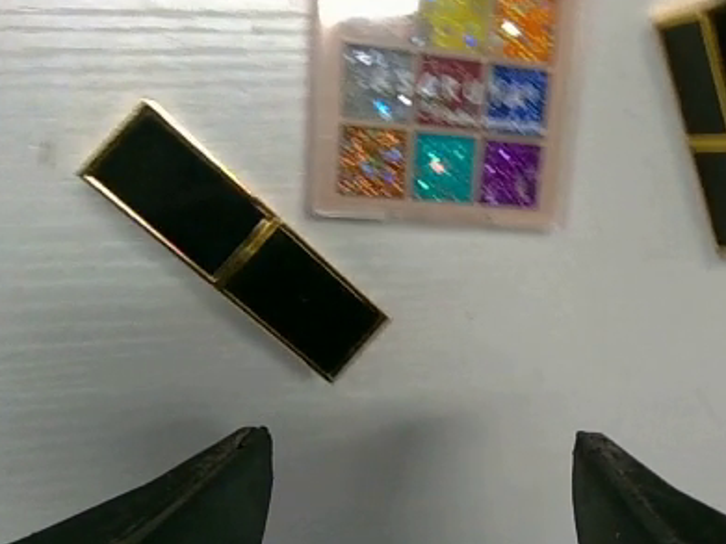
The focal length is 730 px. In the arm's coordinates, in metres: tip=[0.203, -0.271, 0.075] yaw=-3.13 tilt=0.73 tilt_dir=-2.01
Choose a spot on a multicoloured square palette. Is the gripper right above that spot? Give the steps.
Multicoloured square palette: pixel (444, 93)
Spot straight below the gripper: (348, 375)
Offset right in the image: about 0.027 m
Offset up in the image: about 0.075 m
Image right, in the arm's axes = (cos(yaw), sin(yaw)) = (cos(-3.13), sin(-3.13)) = (-1.000, -0.012)
Image up, in the arm's axes = (-sin(yaw), cos(yaw)) = (0.012, -1.000)
Move = offset right * image right + offset up * image up = 0.027 * (-1.000, -0.012) + 0.075 * (0.012, -1.000) = (-0.026, -0.075) m
Goal = tip + move = (0.203, -0.271) + (-0.026, -0.075) = (0.177, -0.346) m
Distance to move = sqrt((-0.026)^2 + (-0.075)^2) = 0.079 m
Lined up (within 0.02 m)? 0.079 >= 0.02, so no
